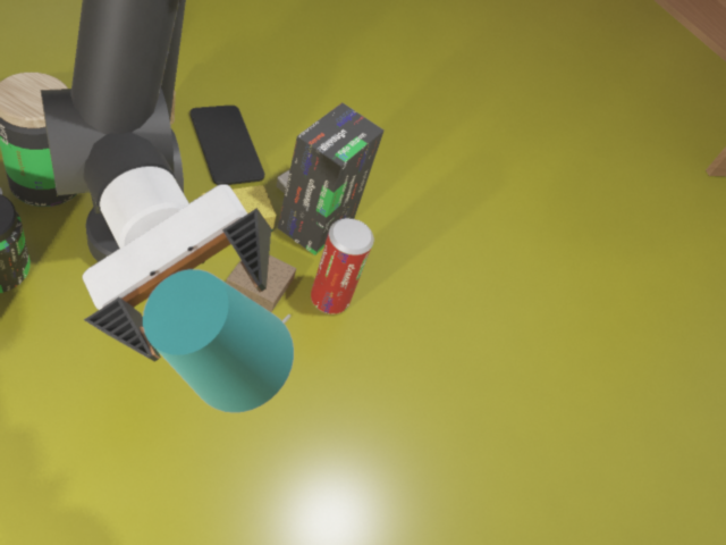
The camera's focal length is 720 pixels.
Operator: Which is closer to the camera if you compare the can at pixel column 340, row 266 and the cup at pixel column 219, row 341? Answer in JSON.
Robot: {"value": "cup"}
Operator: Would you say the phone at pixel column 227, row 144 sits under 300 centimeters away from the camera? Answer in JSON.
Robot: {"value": true}
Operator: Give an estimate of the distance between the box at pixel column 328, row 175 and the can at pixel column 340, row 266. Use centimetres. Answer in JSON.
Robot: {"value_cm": 11.2}
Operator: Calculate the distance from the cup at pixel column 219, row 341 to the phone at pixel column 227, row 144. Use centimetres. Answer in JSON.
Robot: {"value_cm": 63.1}
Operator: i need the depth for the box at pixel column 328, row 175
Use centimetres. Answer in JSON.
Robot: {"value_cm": 86.4}
